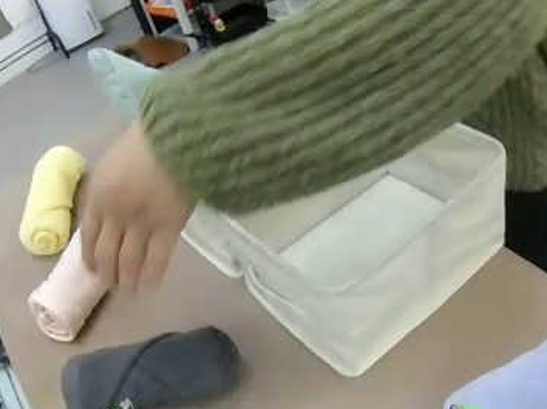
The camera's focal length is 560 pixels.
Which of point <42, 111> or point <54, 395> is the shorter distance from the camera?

Point <54, 395>

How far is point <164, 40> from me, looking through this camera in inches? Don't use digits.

One hundred forty-one inches

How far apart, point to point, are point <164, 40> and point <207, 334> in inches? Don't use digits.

One hundred thirty inches

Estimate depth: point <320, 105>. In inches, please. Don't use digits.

Fourteen inches

